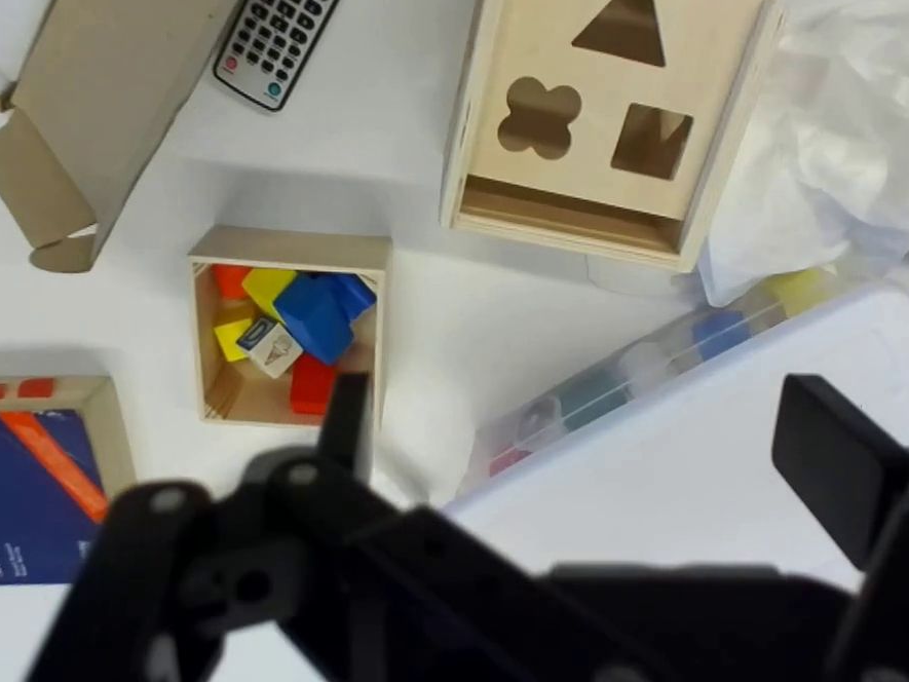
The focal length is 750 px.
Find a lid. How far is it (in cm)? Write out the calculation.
Location: (594, 97)
Edge pixels: (465, 61), (750, 117)
Span in the image = sqrt((750 - 465)^2 + (117 - 61)^2) = 290 px
Actual span ≈ 14.8 cm
Depth = focal length * actual span / span in the image = 750 * 14.8 / 290 = 38.3 cm
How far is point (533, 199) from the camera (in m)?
0.41
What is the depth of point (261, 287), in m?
0.51
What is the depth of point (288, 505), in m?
0.11
